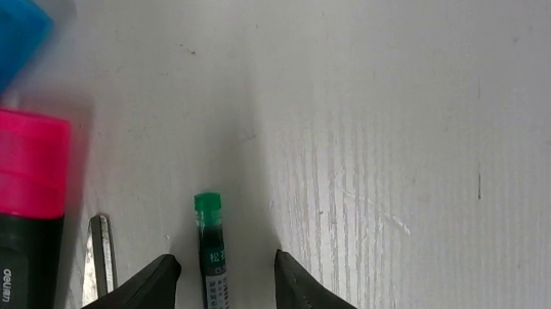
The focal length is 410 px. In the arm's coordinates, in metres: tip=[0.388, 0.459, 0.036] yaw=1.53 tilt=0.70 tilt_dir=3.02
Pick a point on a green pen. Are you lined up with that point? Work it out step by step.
Green pen: pixel (207, 202)
Where the gripper would land if it went straight down: (225, 261)
Offset right in the image ≈ -0.006 m
Offset up in the image ≈ 0.024 m
Image right, in the arm's axes = (cos(yaw), sin(yaw)) = (cos(1.53), sin(1.53)) = (0.041, 0.999)
Image up, in the arm's axes = (-sin(yaw), cos(yaw)) = (-0.999, 0.041)
Move = offset right · image right + offset up · image up = -0.006 · (0.041, 0.999) + 0.024 · (-0.999, 0.041) = (-0.024, -0.005) m
Goal = tip + move = (0.388, 0.459) + (-0.024, -0.005) = (0.364, 0.454) m
Distance to move = √((-0.024)² + (-0.005)²) = 0.025 m
Lined up (within 0.02 m)? 0.025 ≥ 0.02, so no
